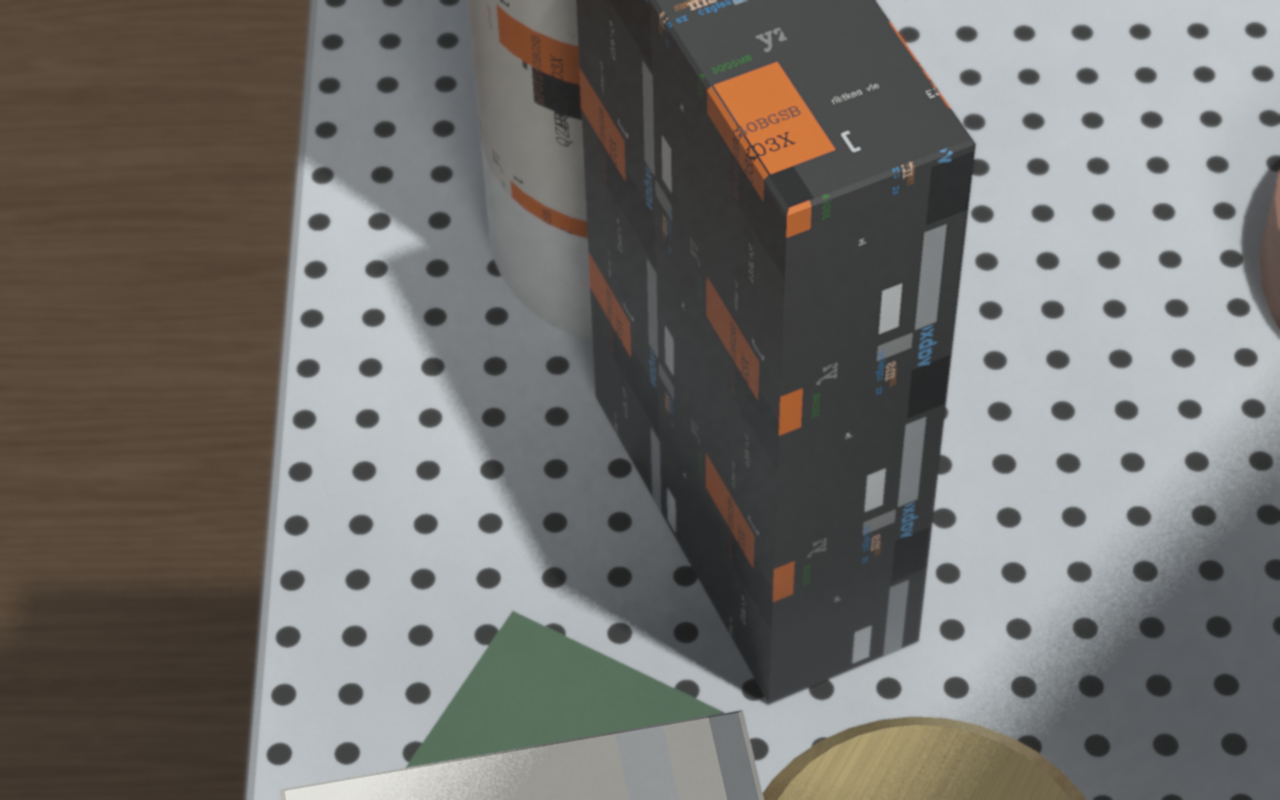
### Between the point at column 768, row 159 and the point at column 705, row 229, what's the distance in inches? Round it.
2

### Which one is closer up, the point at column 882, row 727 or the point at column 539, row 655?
point at column 882, row 727

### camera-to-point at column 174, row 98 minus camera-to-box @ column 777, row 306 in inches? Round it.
52

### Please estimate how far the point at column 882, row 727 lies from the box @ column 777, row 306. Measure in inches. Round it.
3

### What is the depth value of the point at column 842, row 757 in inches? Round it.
21

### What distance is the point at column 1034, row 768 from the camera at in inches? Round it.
21

